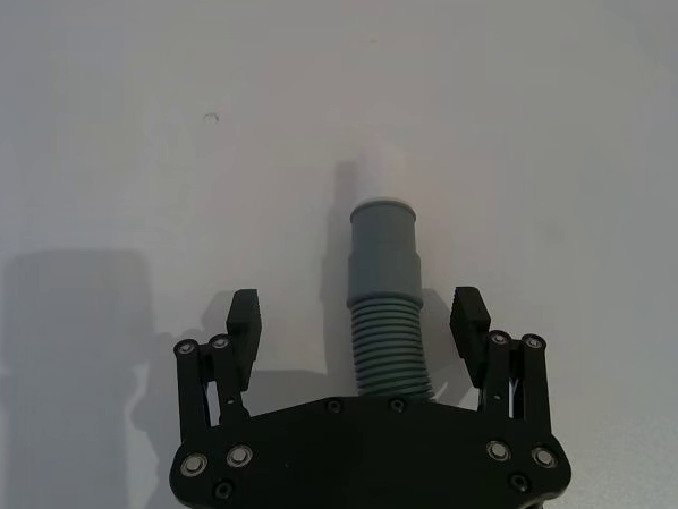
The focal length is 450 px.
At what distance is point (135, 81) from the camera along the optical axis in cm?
22.6

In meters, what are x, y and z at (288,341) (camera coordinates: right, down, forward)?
(-0.020, 0.034, 0.177)

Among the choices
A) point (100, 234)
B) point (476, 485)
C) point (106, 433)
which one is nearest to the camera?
point (476, 485)

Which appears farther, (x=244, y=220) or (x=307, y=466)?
(x=244, y=220)

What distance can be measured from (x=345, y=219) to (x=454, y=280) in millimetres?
53

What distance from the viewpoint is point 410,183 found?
7.85 inches

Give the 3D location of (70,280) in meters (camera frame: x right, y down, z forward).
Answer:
(-0.114, 0.011, 0.188)

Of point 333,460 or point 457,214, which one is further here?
point 457,214

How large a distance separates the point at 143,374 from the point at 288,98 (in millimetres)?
142

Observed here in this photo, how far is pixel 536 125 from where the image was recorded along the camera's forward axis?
206 millimetres

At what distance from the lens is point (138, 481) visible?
159 millimetres

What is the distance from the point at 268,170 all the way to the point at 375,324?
9.9 centimetres

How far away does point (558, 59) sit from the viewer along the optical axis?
0.714 feet

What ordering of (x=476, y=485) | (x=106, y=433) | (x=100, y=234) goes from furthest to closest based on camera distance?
(x=100, y=234)
(x=106, y=433)
(x=476, y=485)

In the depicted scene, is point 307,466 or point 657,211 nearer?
point 307,466

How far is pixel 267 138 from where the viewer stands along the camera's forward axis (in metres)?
0.21

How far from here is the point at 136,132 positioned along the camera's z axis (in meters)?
0.21

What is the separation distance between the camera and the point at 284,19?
0.779 feet

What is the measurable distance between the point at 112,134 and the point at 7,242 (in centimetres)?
6.7

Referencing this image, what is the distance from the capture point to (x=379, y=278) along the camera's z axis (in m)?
0.15

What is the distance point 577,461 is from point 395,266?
0.10m

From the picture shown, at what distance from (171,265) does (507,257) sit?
14.1 centimetres

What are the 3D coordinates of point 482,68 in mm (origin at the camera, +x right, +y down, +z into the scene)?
(71, -92, 219)
